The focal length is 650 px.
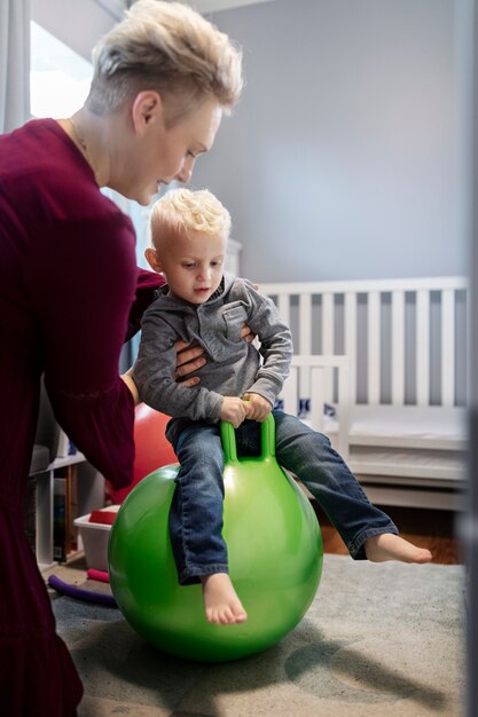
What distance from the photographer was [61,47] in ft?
8.18

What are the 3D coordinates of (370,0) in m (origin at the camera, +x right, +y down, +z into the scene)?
(0.60, -1.62, 2.93)

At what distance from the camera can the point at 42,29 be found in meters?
2.37

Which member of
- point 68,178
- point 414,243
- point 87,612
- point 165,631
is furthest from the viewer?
point 414,243

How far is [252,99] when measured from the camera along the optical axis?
124 inches

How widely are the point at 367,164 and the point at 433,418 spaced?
1219 millimetres

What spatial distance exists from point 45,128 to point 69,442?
3.88ft

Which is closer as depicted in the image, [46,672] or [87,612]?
[46,672]

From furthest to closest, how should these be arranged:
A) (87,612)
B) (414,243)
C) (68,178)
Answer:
(414,243)
(87,612)
(68,178)

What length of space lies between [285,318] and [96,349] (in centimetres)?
216

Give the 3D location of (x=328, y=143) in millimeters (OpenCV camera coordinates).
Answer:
(417, -1001, 3018)

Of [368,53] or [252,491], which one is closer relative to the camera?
[252,491]

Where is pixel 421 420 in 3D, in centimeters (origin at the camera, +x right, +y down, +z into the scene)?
(68, 23, 242)

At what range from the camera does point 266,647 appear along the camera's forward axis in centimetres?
117

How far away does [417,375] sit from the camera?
2824 millimetres

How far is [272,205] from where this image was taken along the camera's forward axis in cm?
314

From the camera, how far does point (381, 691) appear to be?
1089 millimetres

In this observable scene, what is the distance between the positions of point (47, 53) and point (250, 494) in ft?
7.11

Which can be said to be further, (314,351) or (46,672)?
(314,351)

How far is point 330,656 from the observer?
1.22 m

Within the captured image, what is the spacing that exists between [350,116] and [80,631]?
2490 millimetres

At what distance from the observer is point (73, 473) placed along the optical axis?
1.95 m

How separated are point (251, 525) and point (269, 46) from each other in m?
2.70
